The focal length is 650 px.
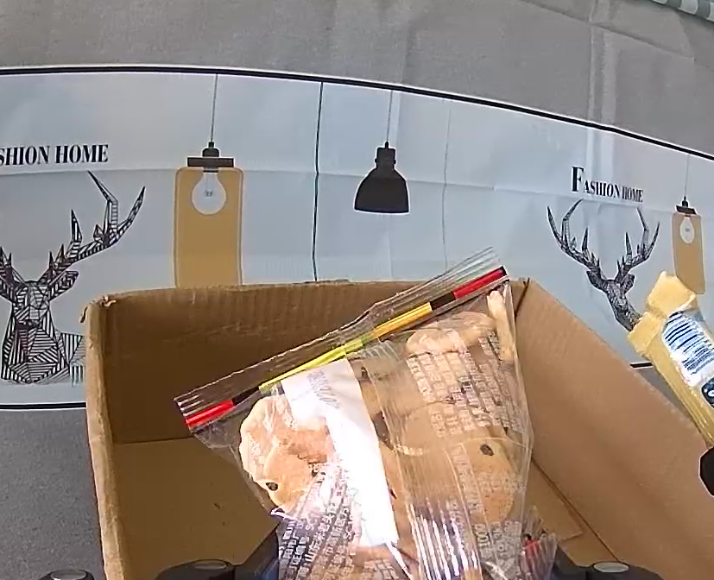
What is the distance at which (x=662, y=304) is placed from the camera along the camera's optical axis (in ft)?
0.743

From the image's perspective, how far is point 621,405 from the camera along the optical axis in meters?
0.346

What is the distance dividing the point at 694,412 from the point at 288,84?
18.27 inches

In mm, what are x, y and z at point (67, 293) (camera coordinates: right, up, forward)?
(-242, 4, 500)

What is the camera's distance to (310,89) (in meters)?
0.572

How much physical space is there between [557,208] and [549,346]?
337mm

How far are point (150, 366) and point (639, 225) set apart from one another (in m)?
0.633

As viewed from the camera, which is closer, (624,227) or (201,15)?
(201,15)

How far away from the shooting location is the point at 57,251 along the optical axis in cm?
50.6

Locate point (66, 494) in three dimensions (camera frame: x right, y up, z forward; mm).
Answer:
(-180, -117, 348)

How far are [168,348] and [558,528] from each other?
252 mm

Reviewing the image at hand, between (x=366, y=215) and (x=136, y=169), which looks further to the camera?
(x=366, y=215)

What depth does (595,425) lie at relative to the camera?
0.363 meters

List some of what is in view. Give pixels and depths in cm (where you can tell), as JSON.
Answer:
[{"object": "candy bag", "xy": [706, 367], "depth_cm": 20.5}, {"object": "printed deer cloth", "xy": [344, 168], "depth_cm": 59.7}, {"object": "open cardboard box", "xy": [119, 427]}]

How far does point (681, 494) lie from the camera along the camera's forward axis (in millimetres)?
302

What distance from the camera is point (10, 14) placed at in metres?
0.458

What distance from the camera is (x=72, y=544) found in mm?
320

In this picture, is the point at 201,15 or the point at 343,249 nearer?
the point at 201,15
